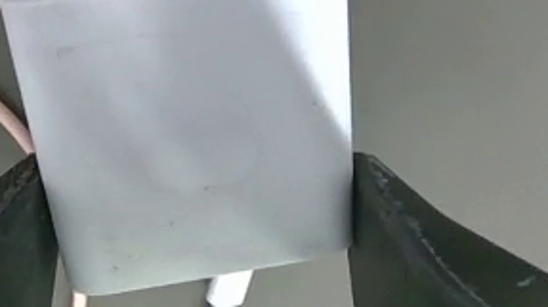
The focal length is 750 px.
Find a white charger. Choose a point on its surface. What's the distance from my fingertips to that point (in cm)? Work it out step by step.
Where the fingertips would meet: pixel (203, 173), depth ≈ 14.9 cm
White charger: pixel (182, 56), depth ≈ 11.5 cm
Forward = object depth - fingertip depth = 11.5 - 14.9 = -3.4 cm
Right of the fingertips ≈ -0.3 cm
Down from the fingertips ≈ -2.2 cm
Straight-line distance = √(forward² + right² + down²) = √((-3.4)² + (-0.3)² + (-2.2)²) = 4.1 cm
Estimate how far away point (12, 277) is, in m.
0.107
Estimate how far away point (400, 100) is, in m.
0.159
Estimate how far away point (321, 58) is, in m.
0.118
